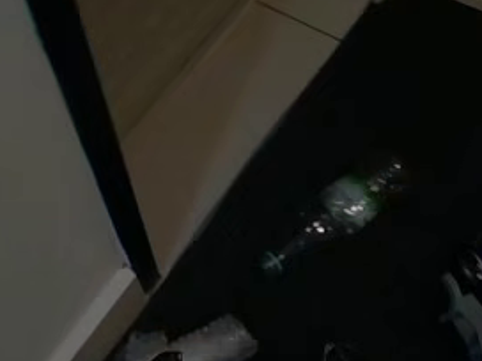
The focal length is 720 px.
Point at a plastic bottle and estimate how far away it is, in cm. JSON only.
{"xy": [348, 206], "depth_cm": 75.2}
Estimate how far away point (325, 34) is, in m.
0.91
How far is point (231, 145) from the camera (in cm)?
85.1
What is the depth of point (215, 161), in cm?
84.3
